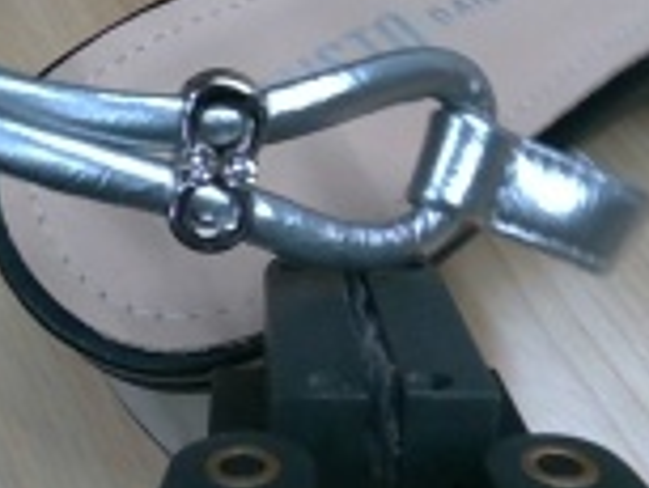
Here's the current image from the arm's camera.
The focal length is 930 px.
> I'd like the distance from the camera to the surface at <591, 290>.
16.2 cm
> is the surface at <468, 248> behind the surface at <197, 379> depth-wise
yes
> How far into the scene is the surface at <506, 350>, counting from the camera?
15.8 cm
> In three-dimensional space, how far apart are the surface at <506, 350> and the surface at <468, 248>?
2.0 cm
